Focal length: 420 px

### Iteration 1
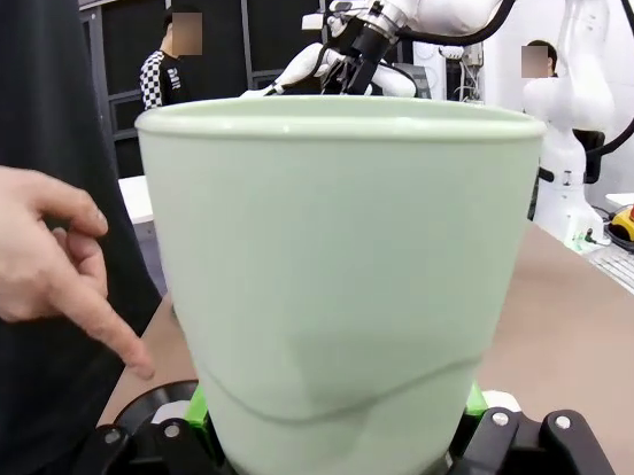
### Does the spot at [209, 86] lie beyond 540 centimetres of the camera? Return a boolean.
false

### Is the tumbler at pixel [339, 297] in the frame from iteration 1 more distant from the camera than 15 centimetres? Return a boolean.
false

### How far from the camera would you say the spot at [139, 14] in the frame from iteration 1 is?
368.3 centimetres, roughly.


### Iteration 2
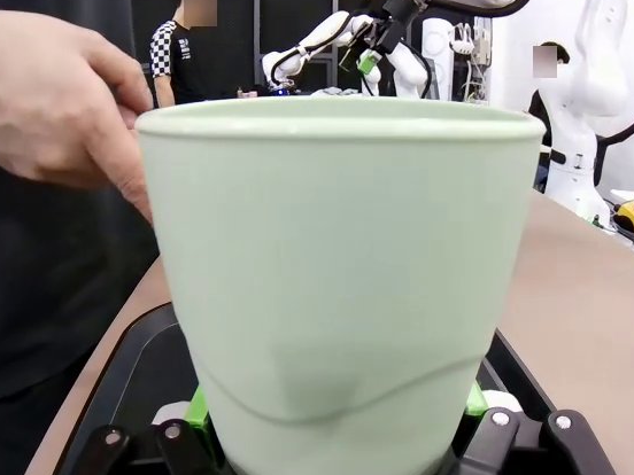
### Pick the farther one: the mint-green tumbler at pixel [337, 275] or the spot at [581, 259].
The spot at [581, 259], by depth.

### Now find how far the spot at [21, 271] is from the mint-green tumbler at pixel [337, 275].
Best guess: 29.7 centimetres.

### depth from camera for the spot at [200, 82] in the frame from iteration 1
The spot at [200, 82] in the frame from iteration 1 sits about 408.0 centimetres away.

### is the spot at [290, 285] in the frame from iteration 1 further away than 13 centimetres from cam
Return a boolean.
false


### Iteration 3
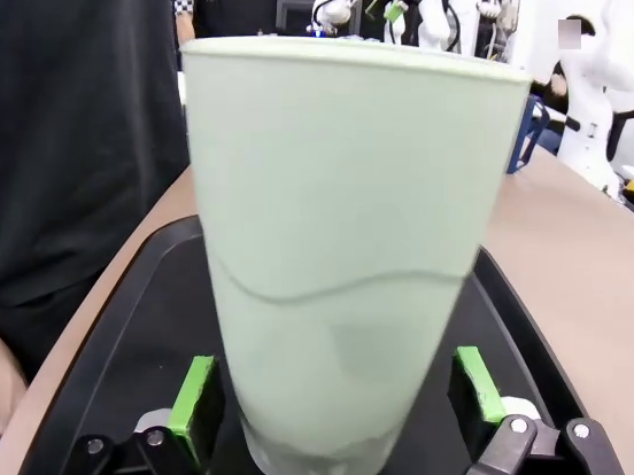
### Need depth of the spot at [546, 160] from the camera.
Around 64.0 centimetres.

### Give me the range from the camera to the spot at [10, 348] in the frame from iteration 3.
Depth: 26.1 centimetres.

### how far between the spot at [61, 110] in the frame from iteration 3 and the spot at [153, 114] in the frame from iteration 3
About 14.5 centimetres.

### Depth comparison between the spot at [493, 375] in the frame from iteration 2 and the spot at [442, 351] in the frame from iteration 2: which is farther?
I'd go with the spot at [493, 375] in the frame from iteration 2.

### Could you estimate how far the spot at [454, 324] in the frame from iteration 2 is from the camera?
It's 6.9 centimetres away.

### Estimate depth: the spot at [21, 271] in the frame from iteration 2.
Somewhere near 25.5 centimetres.

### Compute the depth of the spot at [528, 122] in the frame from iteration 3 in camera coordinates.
Depth: 50.6 centimetres.

